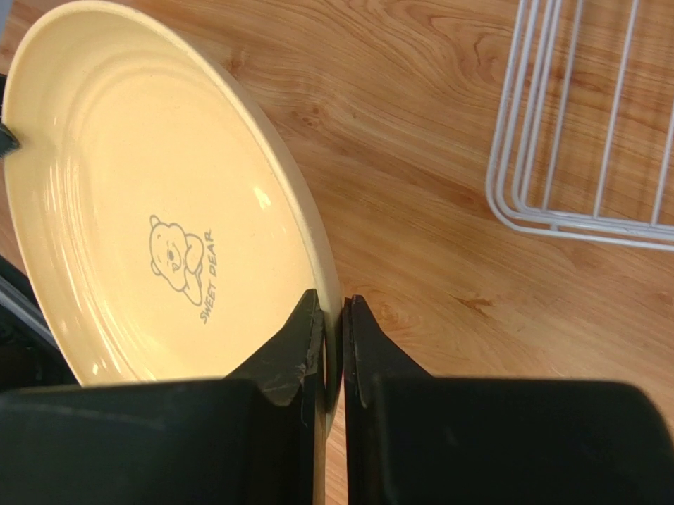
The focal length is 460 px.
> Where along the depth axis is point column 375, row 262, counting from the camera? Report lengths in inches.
13.6
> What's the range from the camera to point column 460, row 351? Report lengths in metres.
0.320
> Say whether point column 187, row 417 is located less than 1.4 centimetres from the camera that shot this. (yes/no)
No.
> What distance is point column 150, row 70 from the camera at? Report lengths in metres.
0.163
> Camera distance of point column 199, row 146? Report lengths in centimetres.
16.7
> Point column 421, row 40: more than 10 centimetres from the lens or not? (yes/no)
Yes.
